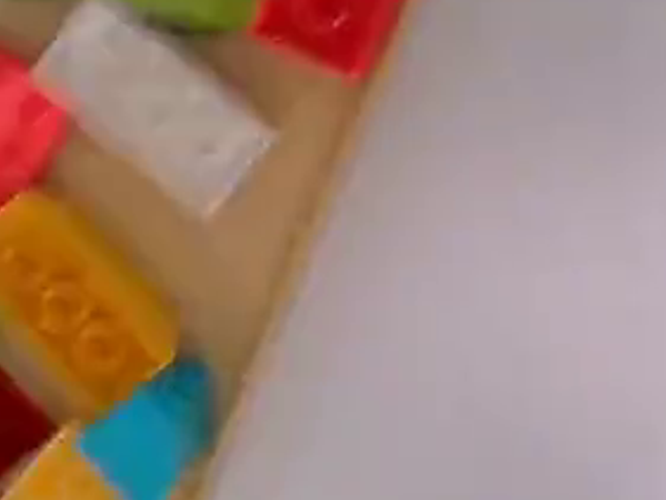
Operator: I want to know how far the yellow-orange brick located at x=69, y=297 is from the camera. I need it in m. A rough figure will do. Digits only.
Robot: 0.28
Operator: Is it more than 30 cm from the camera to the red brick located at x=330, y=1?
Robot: No.
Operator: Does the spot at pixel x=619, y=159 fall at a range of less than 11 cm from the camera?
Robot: No.
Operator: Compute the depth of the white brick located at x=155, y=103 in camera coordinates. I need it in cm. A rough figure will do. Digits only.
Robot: 27
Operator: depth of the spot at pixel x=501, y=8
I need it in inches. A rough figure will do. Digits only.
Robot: 10
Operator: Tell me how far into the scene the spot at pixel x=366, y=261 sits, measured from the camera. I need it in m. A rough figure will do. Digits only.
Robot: 0.29
